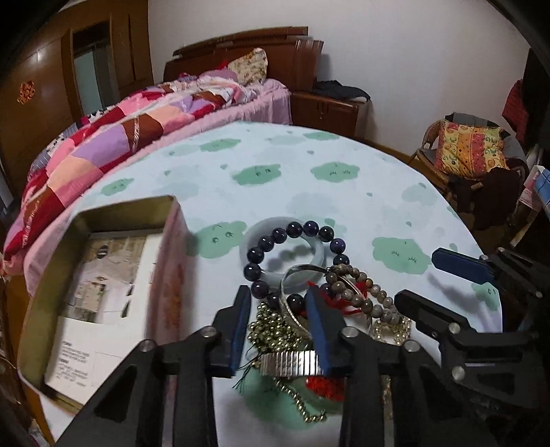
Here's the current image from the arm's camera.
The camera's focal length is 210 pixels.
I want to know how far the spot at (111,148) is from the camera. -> 22.8 inches
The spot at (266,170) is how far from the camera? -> 10.7 inches
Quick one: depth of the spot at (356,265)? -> 6.9 inches
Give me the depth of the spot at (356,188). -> 9.7 inches
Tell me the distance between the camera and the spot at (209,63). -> 58.3 inches
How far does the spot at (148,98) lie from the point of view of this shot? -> 34.4 inches
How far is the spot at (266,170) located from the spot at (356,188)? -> 4.7 inches
